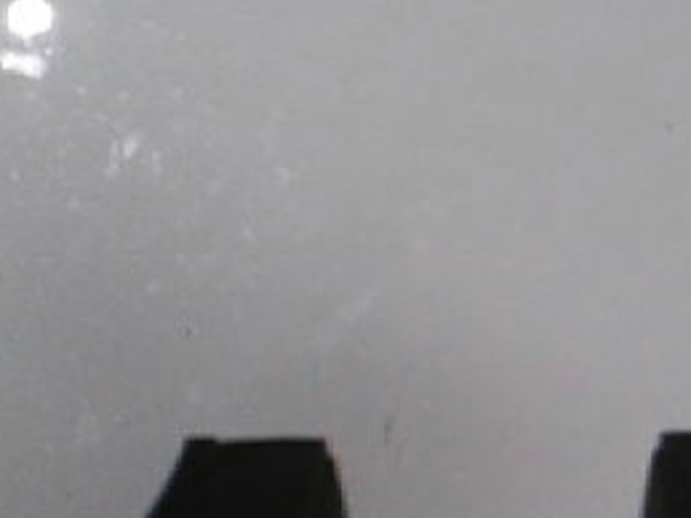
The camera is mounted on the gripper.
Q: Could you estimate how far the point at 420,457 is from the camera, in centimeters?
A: I'd say 29.7 cm.
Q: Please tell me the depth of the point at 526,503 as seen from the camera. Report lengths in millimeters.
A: 293 mm or so.
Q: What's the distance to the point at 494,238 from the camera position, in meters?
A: I'd estimate 0.315 m.
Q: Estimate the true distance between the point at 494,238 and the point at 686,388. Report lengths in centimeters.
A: approx 5.7 cm
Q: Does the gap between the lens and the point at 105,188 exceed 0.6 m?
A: no
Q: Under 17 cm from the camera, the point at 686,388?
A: no
